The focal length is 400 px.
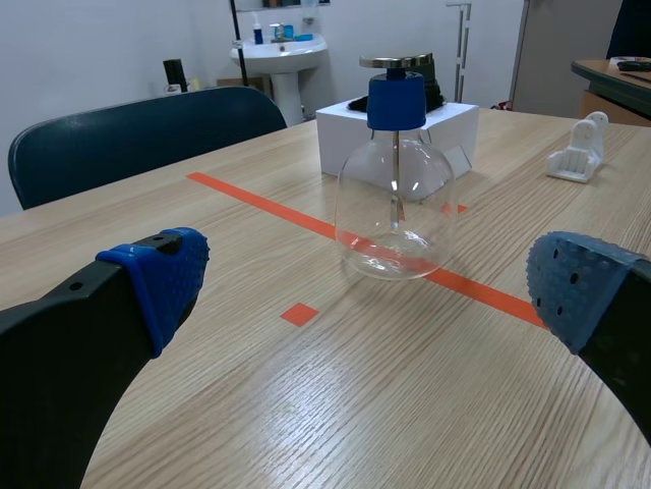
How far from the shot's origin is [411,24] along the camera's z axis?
2.513m

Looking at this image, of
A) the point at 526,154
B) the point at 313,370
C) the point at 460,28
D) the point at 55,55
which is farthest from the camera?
the point at 460,28

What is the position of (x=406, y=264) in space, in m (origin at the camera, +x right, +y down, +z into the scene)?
(0.054, 0.009, 0.279)

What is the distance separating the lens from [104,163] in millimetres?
563

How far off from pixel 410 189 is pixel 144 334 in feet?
0.673

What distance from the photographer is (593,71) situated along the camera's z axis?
44.43 inches

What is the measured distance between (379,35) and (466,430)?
9.148ft

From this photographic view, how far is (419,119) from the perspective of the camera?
0.268 metres

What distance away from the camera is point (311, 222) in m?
0.401

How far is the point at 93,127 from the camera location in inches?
22.25

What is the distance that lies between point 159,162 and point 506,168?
0.496m

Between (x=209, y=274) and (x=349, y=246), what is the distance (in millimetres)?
122

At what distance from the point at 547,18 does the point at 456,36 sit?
54.1cm

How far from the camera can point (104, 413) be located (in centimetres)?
7.6

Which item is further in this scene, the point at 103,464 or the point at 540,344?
the point at 540,344

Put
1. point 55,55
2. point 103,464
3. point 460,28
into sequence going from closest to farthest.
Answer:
point 103,464 → point 55,55 → point 460,28

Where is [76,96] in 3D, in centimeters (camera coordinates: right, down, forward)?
(-85.6, -52.8, 134.3)

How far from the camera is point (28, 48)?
3.786ft

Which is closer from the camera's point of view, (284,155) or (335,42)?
(284,155)

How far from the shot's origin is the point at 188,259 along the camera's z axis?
10.2 cm

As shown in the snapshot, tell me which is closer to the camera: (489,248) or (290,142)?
(489,248)

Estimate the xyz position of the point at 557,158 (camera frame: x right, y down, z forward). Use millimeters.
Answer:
(260, -106, 451)

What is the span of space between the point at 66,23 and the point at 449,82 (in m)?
2.231
